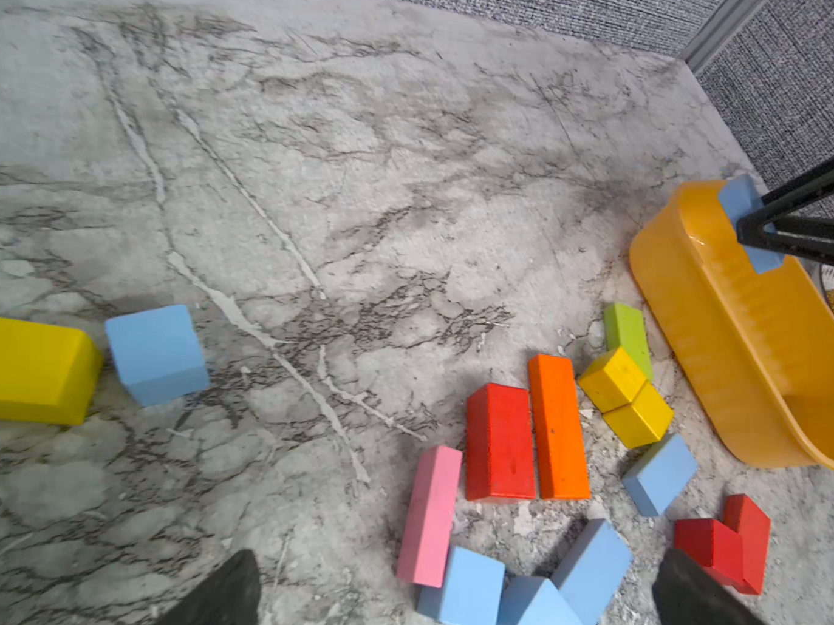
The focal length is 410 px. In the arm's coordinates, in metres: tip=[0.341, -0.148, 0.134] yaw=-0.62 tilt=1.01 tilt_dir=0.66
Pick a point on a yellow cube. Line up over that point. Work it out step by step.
Yellow cube: pixel (27, 377)
Going straight down, the gripper lands at: (344, 563)
Gap right in the picture ≈ -0.128 m
Gap up in the picture ≈ 0.057 m
Picture right, in the arm's axes = (cos(yaw), sin(yaw)) = (cos(-0.62), sin(-0.62)) = (0.814, -0.581)
Picture up, in the arm's axes = (-sin(yaw), cos(yaw)) = (0.581, 0.814)
Move = gap right * picture right + gap up * picture up = -0.128 * (0.814, -0.581) + 0.057 * (0.581, 0.814) = (-0.071, 0.121) m
Target = tip + move = (0.341, -0.148) + (-0.071, 0.121) = (0.270, -0.027) m
Distance to move = sqrt((-0.071)^2 + 0.121^2) = 0.140 m
Lined up already (within 0.02 m)? 0.140 >= 0.02, so no
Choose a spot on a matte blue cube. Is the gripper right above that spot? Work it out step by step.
Matte blue cube: pixel (157, 352)
Going straight down, the gripper lands at: (344, 563)
Gap right in the picture ≈ -0.092 m
Gap up in the picture ≈ 0.073 m
Picture right, in the arm's axes = (cos(yaw), sin(yaw)) = (cos(-0.62), sin(-0.62)) = (0.814, -0.581)
Picture up, in the arm's axes = (-sin(yaw), cos(yaw)) = (0.581, 0.814)
Move = gap right * picture right + gap up * picture up = -0.092 * (0.814, -0.581) + 0.073 * (0.581, 0.814) = (-0.032, 0.113) m
Target = tip + move = (0.341, -0.148) + (-0.032, 0.113) = (0.309, -0.035) m
Distance to move = sqrt((-0.032)^2 + 0.113^2) = 0.117 m
Lined up (within 0.02 m)? 0.117 >= 0.02, so no
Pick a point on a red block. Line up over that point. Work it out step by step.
Red block: pixel (501, 465)
Going straight down, the gripper lands at: (344, 563)
Gap right in the picture ≈ 0.071 m
Gap up in the picture ≈ 0.043 m
Picture right, in the arm's axes = (cos(yaw), sin(yaw)) = (cos(-0.62), sin(-0.62)) = (0.814, -0.581)
Picture up, in the arm's axes = (-sin(yaw), cos(yaw)) = (0.581, 0.814)
Move = gap right * picture right + gap up * picture up = 0.071 * (0.814, -0.581) + 0.043 * (0.581, 0.814) = (0.083, -0.006) m
Target = tip + move = (0.341, -0.148) + (0.083, -0.006) = (0.424, -0.154) m
Distance to move = sqrt(0.083^2 + (-0.006)^2) = 0.083 m
Lined up already (within 0.02 m)? 0.083 >= 0.02, so no
